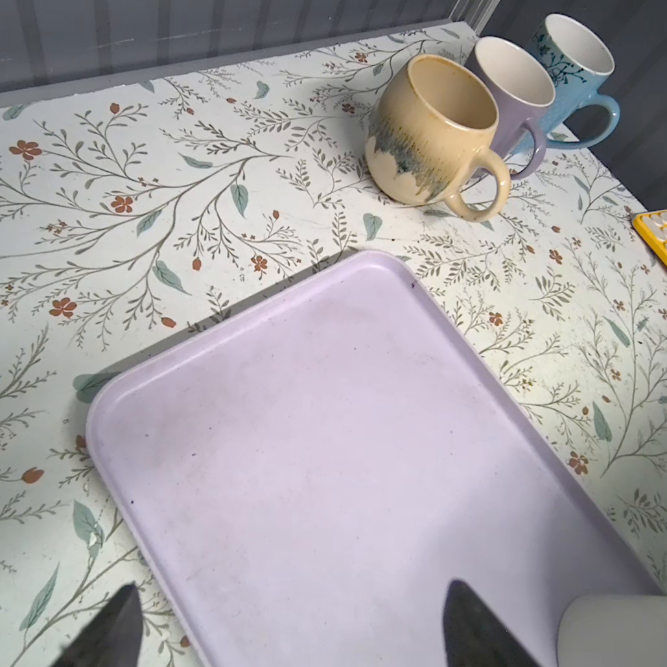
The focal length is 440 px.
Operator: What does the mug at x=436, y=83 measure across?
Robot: approximately 0.098 m
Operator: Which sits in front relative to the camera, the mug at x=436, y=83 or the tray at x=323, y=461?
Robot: the tray
